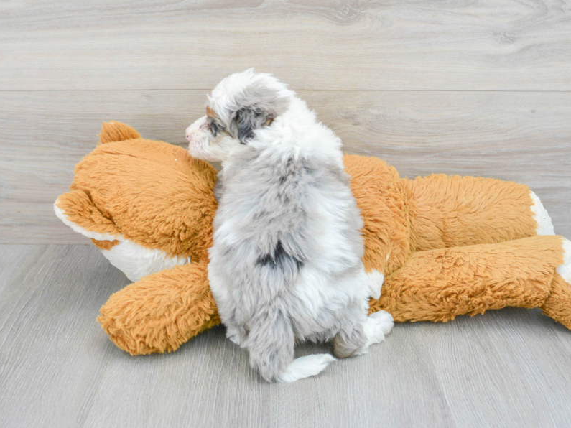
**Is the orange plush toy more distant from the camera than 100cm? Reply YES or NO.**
NO

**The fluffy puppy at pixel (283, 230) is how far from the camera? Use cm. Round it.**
59

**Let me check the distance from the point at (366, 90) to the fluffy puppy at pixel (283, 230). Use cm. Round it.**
24

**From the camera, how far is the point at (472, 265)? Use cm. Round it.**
67

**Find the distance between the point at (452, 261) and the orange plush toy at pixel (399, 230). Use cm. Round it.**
6

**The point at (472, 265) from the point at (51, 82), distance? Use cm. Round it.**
51

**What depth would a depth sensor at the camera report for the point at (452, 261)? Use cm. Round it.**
67

